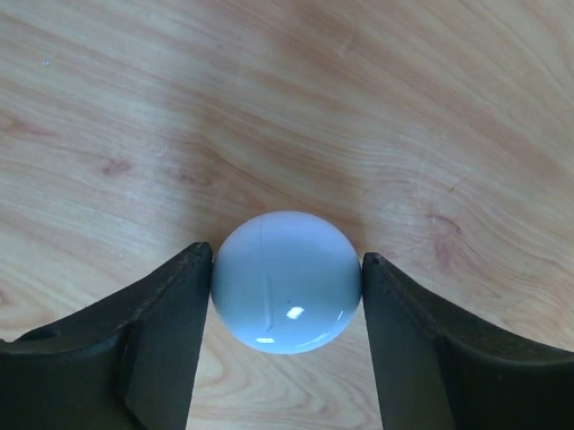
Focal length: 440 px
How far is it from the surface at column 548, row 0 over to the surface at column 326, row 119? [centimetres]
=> Roughly 7.4 centimetres.
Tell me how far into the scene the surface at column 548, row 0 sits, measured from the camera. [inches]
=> About 5.0 inches from the camera.
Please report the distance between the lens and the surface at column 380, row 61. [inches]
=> Maybe 5.2 inches.
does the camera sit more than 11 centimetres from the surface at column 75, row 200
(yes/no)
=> Yes
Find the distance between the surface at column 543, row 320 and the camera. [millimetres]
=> Approximately 171 millimetres.
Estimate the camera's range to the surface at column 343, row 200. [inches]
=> 5.9 inches, roughly.
